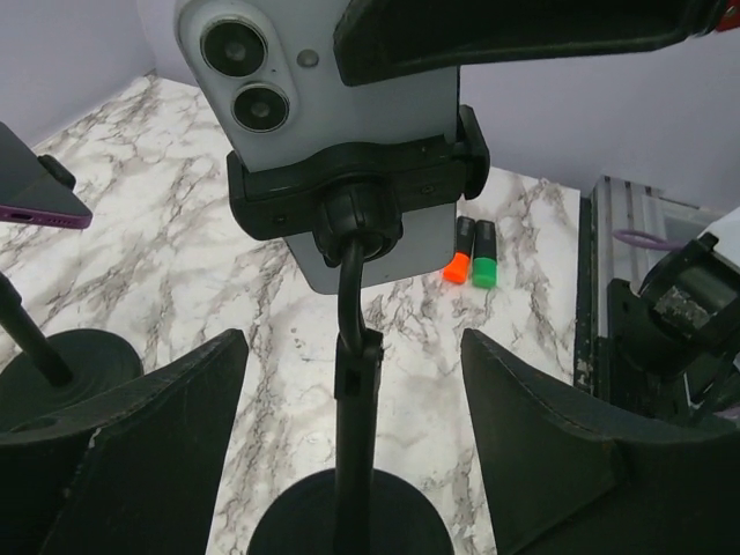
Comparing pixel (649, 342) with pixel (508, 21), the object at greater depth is pixel (649, 342).
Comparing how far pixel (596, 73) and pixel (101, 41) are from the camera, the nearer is pixel (596, 73).
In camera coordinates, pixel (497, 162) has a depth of 27 in.
